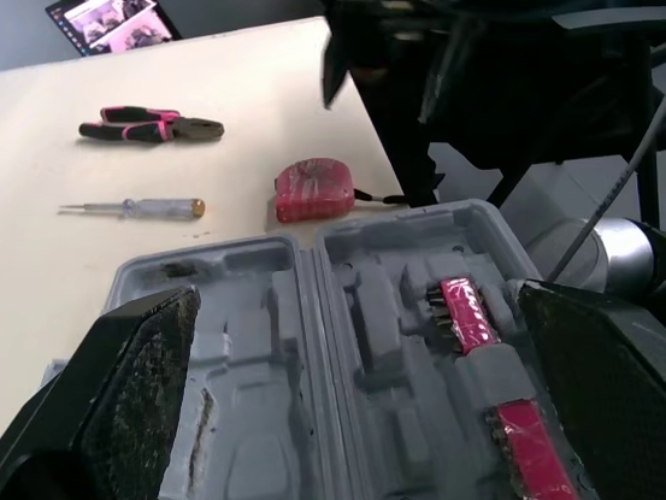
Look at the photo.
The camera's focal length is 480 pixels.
What's the camera's distance to the spot at [387, 195] (cm)? Round it. Leave out the unit.
35
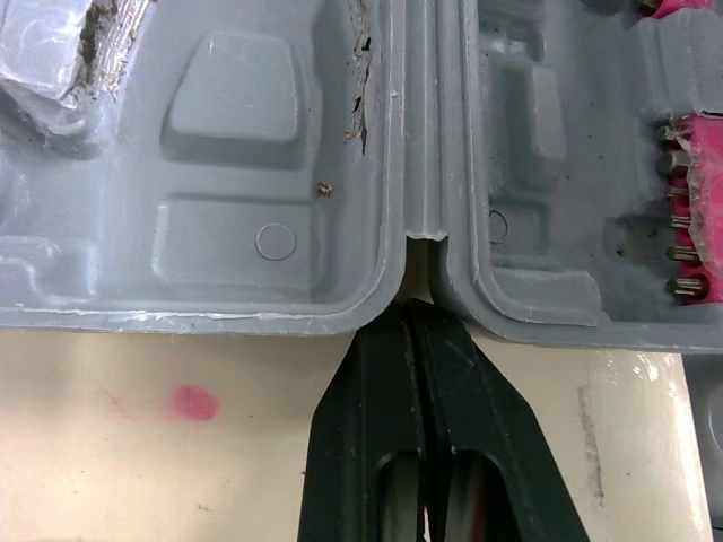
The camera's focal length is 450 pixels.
What's the camera's distance to the spot at [205, 387] (cm)? Round it. Leave out the unit.
10
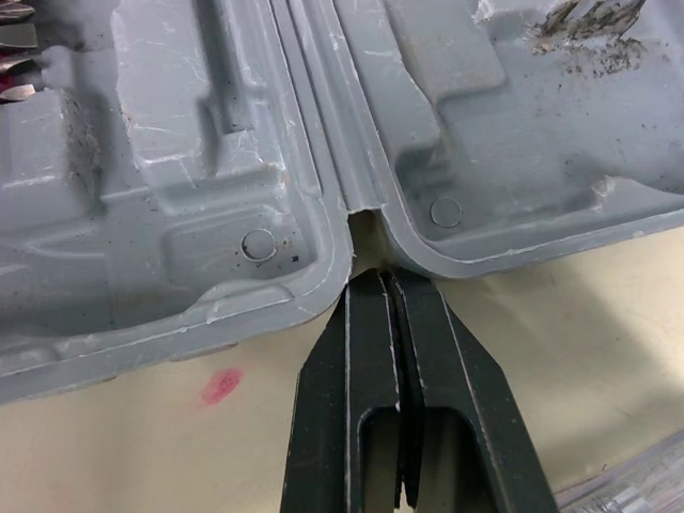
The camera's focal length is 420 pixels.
What's the camera's distance to the spot at [269, 267] (cm)? Round it. Leave out the unit.
10
